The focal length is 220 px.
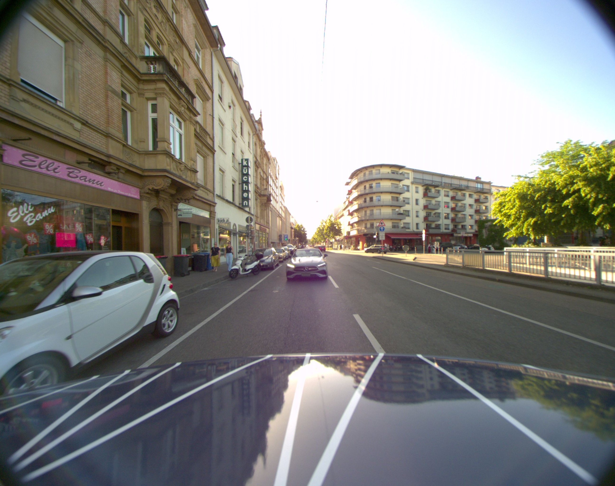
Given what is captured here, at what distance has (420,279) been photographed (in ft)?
33.3

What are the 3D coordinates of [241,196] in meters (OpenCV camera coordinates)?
(-6.81, -5.00, 21.95)

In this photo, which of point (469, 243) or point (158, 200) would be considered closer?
point (158, 200)

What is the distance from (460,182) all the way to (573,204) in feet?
158

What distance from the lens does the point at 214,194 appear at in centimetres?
1548

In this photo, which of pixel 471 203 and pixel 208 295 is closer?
pixel 208 295

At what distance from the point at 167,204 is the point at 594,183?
25636 mm

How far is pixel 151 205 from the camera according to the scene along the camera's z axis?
9368 mm

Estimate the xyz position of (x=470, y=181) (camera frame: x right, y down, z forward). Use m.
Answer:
(43.08, -16.98, 57.46)

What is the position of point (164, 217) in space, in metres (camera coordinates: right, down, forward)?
(-6.92, -1.31, 10.33)

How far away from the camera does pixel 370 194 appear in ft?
153

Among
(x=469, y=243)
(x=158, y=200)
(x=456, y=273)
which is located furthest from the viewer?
(x=469, y=243)

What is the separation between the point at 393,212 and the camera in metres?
46.8

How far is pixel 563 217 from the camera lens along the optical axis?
15341 mm

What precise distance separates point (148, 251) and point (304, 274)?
6.72 meters

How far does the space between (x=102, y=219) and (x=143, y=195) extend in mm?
1988

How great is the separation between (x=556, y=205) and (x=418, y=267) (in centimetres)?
1115

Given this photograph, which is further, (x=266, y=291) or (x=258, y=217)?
(x=258, y=217)

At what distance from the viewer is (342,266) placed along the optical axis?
16.2m

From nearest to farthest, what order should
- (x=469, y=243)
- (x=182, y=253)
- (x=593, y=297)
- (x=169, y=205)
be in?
(x=593, y=297) → (x=169, y=205) → (x=182, y=253) → (x=469, y=243)

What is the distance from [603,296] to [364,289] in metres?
6.57

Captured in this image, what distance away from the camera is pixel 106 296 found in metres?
3.32

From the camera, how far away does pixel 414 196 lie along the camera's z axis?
4891 centimetres
